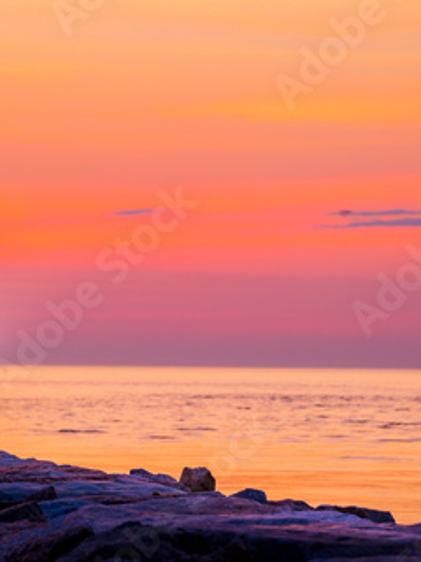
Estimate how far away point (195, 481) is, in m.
13.094
